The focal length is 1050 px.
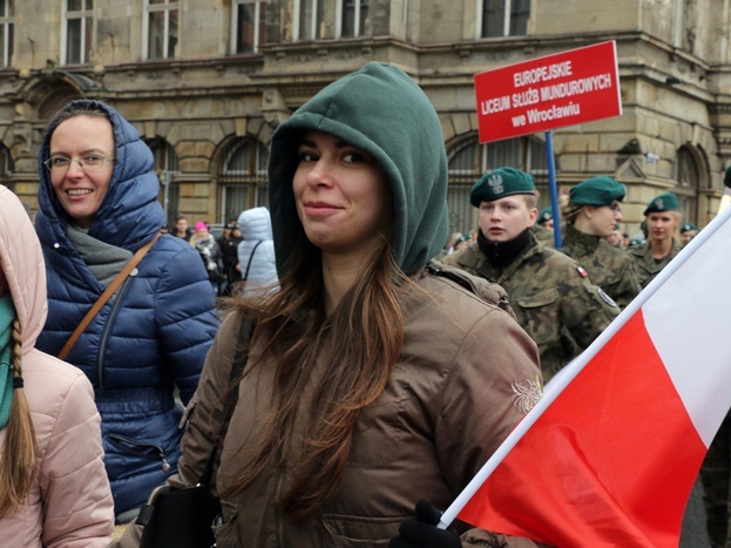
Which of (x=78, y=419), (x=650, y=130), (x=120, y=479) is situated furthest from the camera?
(x=650, y=130)

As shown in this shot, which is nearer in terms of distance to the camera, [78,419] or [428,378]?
[428,378]

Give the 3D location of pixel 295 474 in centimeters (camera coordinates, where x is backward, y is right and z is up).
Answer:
(-193, -13, -37)

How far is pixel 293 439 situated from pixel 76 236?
5.69ft

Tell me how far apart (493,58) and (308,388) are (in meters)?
20.3

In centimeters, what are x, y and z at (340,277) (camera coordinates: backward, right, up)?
(-214, -5, -1)

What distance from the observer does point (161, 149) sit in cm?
2635

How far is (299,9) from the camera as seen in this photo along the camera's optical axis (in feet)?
76.6

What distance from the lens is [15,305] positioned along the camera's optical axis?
8.49 feet

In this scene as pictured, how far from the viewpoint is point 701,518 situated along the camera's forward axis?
7.02m

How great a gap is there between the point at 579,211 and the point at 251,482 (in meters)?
5.58

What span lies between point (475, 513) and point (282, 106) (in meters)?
21.8

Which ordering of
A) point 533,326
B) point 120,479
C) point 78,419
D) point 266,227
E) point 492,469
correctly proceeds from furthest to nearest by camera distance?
point 266,227
point 533,326
point 120,479
point 78,419
point 492,469

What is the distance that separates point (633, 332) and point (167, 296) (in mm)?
1890

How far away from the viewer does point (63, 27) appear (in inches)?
1101

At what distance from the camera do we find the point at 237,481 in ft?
6.62

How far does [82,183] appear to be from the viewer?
11.3 ft

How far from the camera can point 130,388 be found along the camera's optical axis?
3.44 meters

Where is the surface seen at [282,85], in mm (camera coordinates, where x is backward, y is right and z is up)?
(-23144, -1834, 4160)

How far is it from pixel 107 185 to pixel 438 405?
1934mm

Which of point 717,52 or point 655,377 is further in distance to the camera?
point 717,52

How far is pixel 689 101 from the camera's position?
22.5 m

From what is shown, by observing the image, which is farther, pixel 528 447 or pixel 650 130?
pixel 650 130
